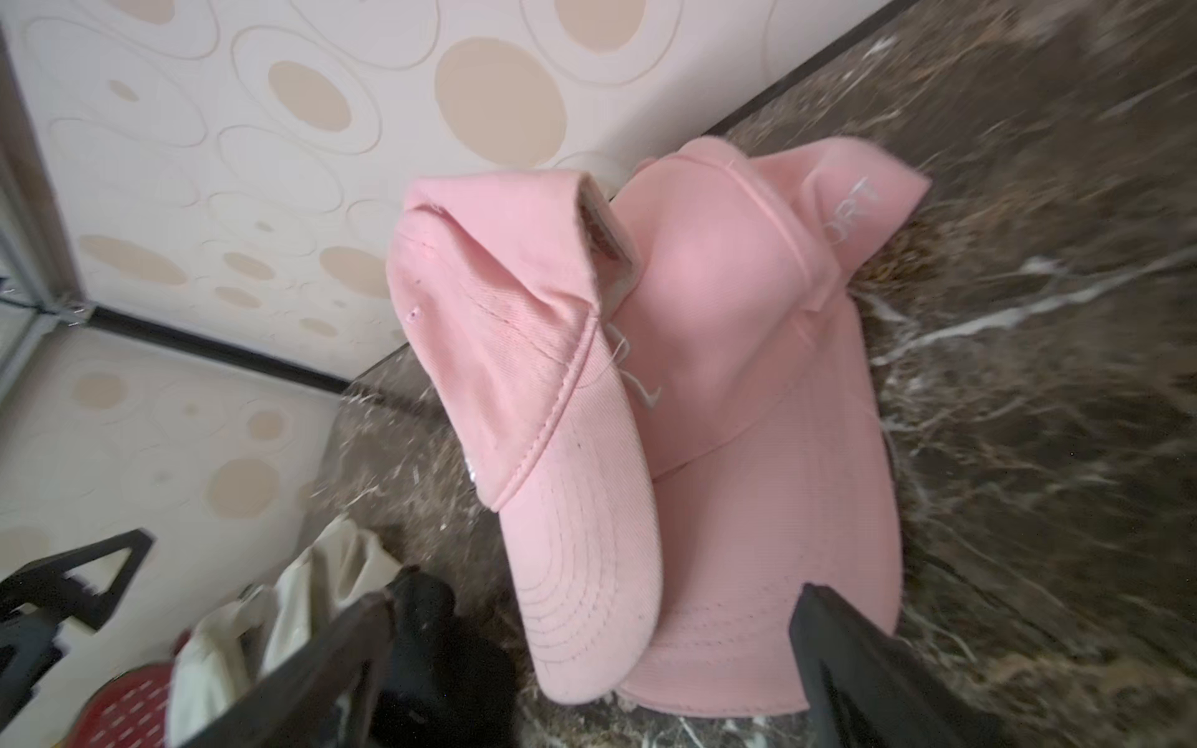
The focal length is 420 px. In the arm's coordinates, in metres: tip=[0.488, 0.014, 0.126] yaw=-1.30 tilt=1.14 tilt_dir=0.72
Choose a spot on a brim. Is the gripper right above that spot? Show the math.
Brim: pixel (580, 515)
Spot straight below the gripper: (738, 613)
Gap right in the image ≈ -0.043 m
Gap up in the image ≈ 0.029 m
Image right, in the arm's axes = (cos(yaw), sin(yaw)) = (cos(-1.30), sin(-1.30)) = (0.267, -0.964)
Image up, in the arm's axes = (-sin(yaw), cos(yaw)) = (0.964, 0.267)
Move = gap right × image right + gap up × image up = -0.043 × (0.267, -0.964) + 0.029 × (0.964, 0.267) = (0.016, 0.049) m
New position = tip + move = (0.488, 0.014) + (0.016, 0.049) = (0.504, 0.063) m
Distance to move = √(0.016² + 0.049²) = 0.052 m
Lined up (within 0.02 m)? 0.052 ≥ 0.02, so no
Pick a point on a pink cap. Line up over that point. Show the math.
Pink cap: pixel (513, 260)
Spot straight below the gripper: (738, 613)
Gap right in the image ≈ -0.024 m
Gap up in the image ≈ 0.100 m
Image right, in the arm's axes = (cos(yaw), sin(yaw)) = (cos(-1.30), sin(-1.30)) = (0.267, -0.964)
Image up, in the arm's axes = (-sin(yaw), cos(yaw)) = (0.964, 0.267)
Move = gap right × image right + gap up × image up = -0.024 × (0.267, -0.964) + 0.100 × (0.964, 0.267) = (0.090, 0.050) m
New position = tip + move = (0.488, 0.014) + (0.090, 0.050) = (0.578, 0.064) m
Distance to move = √(0.090² + 0.050²) = 0.103 m
Lined up before the move (within 0.02 m)? 0.103 ≥ 0.02, so no
